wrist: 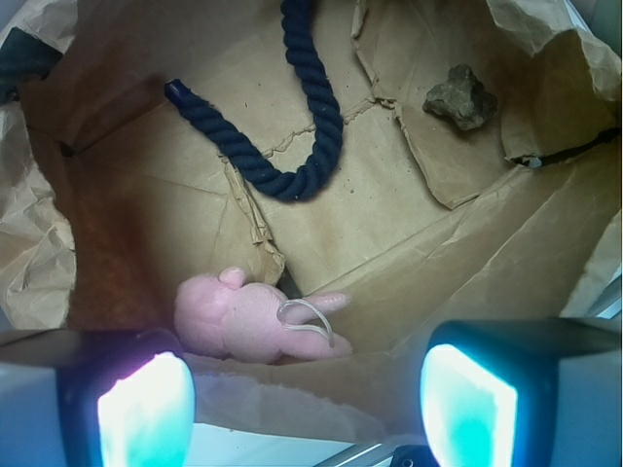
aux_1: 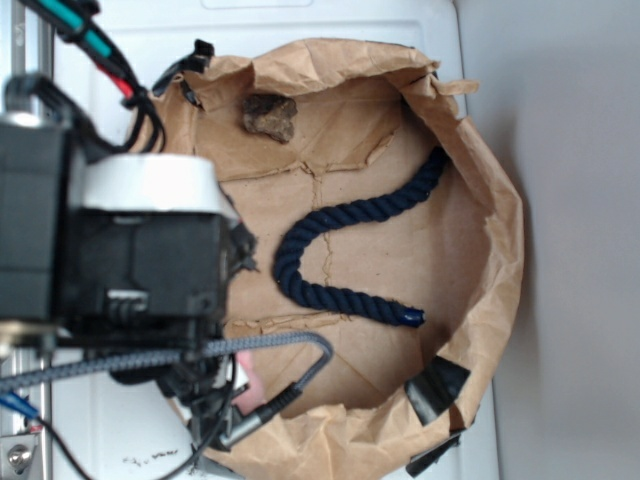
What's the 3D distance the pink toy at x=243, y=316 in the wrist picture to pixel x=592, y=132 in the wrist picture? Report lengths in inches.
6.6
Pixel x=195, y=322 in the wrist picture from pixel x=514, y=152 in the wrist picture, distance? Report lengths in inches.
7.9
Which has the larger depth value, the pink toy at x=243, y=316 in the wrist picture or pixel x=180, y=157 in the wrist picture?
pixel x=180, y=157 in the wrist picture
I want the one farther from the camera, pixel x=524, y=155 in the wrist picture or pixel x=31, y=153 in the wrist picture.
pixel x=524, y=155 in the wrist picture
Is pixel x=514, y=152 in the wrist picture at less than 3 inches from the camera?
Nope.
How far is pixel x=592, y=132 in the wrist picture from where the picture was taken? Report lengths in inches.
4.7
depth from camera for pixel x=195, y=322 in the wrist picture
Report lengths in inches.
6.0
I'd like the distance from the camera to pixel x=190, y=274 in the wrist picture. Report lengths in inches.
7.9
